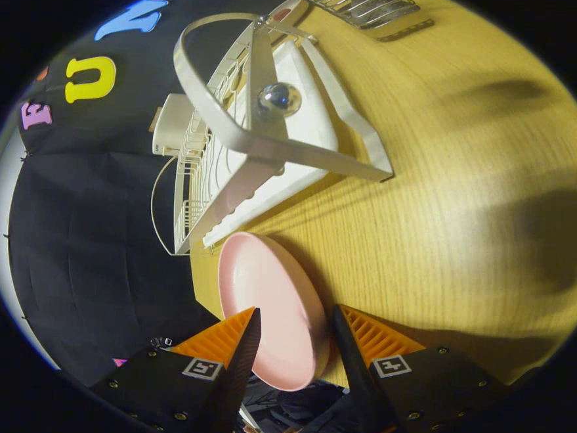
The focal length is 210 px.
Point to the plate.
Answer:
(274, 308)

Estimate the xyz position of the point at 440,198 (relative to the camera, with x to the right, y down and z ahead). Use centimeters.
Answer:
(6.4, -1.0, 7.5)

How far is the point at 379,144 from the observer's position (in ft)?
0.339

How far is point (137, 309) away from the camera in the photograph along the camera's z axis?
2.659 ft

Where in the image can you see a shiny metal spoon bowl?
(279, 99)

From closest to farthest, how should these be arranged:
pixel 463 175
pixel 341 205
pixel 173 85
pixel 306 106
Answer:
1. pixel 463 175
2. pixel 341 205
3. pixel 306 106
4. pixel 173 85

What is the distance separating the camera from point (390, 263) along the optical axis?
0.094 meters

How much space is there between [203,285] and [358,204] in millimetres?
497

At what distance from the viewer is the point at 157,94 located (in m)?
0.571

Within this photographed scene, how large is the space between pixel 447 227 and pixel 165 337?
1.294m

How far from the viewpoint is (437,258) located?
0.074m

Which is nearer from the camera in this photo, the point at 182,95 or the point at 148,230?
the point at 182,95

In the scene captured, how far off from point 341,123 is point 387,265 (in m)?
0.107

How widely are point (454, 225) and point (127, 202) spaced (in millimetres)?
1234

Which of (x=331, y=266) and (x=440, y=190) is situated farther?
(x=331, y=266)

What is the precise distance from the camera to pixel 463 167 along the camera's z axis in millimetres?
65

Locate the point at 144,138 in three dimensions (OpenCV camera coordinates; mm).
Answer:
(-726, -450, 831)

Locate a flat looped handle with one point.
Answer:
[214,111]

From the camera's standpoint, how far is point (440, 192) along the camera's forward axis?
0.246 feet

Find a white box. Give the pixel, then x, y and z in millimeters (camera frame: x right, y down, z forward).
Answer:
(172,124), at (-314, -284, 467)

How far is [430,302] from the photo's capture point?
72mm
